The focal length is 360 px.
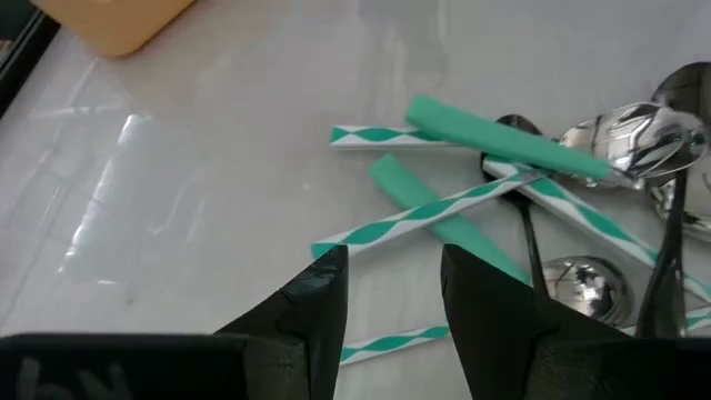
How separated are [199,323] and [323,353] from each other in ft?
0.570

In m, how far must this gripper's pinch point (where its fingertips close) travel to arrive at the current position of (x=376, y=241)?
0.088

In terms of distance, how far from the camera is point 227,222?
243mm

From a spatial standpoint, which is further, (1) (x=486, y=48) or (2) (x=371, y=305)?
(1) (x=486, y=48)

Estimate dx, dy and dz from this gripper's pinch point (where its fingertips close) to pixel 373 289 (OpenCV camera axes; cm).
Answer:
(-0.1, 2.9, 9.3)

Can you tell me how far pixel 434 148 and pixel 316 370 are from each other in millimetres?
189

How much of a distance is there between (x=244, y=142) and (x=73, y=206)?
0.484 ft

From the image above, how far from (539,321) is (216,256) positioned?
0.697 feet

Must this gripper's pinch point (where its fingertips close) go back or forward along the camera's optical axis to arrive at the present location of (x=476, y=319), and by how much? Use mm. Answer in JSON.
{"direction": "back", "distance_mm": 29}

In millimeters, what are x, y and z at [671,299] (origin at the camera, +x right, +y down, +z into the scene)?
(139, 43, 158)

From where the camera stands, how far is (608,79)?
22.9cm

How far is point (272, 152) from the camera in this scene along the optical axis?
0.859 feet

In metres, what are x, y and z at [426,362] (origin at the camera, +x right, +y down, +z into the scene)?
(0.034, 0.080, 0.180)

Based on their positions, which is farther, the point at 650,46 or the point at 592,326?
the point at 650,46

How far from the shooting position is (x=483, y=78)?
251mm

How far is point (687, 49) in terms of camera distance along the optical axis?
0.743 ft

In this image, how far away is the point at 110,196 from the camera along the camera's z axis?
0.913 feet

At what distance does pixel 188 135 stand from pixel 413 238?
202mm

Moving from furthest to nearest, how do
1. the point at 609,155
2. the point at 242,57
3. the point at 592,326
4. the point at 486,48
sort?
the point at 242,57 > the point at 486,48 > the point at 609,155 > the point at 592,326

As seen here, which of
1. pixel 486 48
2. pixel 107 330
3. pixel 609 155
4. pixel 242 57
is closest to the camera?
pixel 609 155

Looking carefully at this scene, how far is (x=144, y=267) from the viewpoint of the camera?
0.242 meters

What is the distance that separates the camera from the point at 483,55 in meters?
0.261

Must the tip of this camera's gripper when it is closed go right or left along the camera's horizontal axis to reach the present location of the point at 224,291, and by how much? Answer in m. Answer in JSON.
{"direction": "left", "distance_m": 0.092}

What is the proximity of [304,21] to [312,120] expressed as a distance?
4.58 inches

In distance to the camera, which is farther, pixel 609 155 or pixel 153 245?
pixel 153 245

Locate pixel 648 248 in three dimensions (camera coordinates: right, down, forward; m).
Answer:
(0.137, 0.021, 0.169)

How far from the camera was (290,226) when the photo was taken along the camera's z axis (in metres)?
0.232
